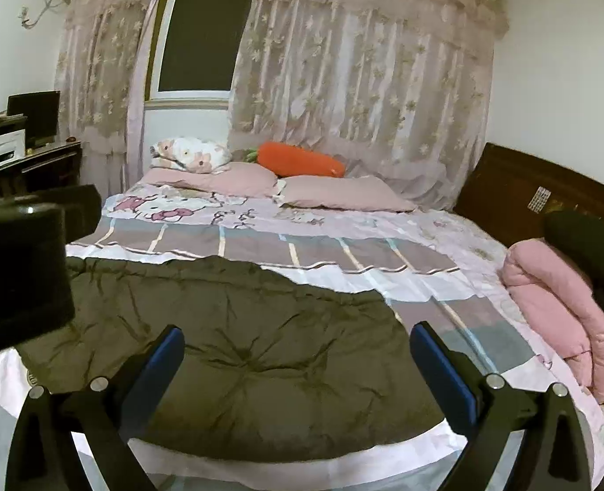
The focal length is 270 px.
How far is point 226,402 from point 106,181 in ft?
5.737

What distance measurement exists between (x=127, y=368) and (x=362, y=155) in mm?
1812

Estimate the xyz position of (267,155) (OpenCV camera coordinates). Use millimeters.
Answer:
(-204, -533, 1545)

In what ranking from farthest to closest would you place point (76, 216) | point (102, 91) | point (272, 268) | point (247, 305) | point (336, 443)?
point (102, 91) > point (272, 268) > point (247, 305) > point (336, 443) > point (76, 216)

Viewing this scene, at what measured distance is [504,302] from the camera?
2.489 ft

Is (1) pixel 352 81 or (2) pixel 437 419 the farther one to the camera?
(1) pixel 352 81

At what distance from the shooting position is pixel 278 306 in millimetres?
382

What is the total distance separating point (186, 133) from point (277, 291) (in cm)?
158.6

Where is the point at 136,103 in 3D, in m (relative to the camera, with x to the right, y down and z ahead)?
(-1.089, -0.942, 1.363)

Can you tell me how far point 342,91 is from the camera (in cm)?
149.9

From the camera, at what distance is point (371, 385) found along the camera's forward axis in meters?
0.318

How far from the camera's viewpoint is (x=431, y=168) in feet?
5.718

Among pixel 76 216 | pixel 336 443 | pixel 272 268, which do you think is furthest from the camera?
pixel 272 268

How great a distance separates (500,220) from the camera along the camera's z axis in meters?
1.477

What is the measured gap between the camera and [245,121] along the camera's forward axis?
1535 millimetres

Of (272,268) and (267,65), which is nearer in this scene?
(272,268)

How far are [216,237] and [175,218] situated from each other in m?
0.234

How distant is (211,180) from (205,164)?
88mm

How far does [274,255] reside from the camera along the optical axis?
0.818m

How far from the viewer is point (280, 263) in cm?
78.6

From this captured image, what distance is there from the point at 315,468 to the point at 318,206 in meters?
1.180

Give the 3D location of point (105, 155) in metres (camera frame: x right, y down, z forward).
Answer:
(-1.270, -0.588, 1.343)

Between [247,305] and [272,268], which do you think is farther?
[272,268]
